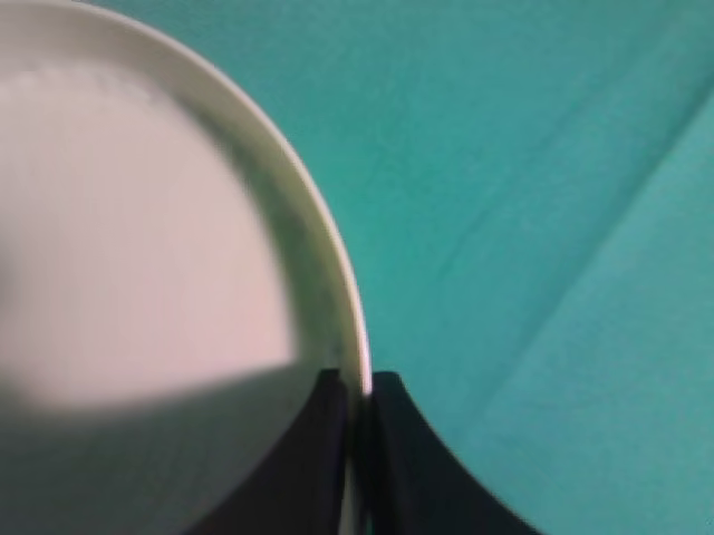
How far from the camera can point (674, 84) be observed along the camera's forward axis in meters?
0.157

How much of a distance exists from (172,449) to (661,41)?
171 mm

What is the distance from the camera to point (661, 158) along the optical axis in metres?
0.155

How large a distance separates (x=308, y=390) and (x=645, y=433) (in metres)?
0.093

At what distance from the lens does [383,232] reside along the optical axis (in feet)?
0.504

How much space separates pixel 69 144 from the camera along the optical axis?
0.131m

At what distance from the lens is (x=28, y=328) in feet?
0.418

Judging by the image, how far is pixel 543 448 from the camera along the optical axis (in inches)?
5.89

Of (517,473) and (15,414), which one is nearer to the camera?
(15,414)

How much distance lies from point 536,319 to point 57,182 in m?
0.127

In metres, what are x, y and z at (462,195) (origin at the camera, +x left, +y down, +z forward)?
(-0.029, -0.015, 0.155)

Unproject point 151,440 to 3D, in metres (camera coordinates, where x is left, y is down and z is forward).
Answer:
(0.048, 0.045, 0.127)

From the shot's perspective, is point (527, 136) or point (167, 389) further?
point (527, 136)

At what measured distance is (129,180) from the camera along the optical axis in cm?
13.1

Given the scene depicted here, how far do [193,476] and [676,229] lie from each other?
0.141 meters

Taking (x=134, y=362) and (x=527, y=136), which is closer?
(x=134, y=362)

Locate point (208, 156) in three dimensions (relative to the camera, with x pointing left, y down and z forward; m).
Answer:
(0.037, -0.022, 0.133)

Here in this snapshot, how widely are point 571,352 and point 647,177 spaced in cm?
5.4

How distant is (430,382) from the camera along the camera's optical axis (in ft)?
0.492

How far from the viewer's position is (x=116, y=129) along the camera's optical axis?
132 mm

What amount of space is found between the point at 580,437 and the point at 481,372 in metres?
0.032
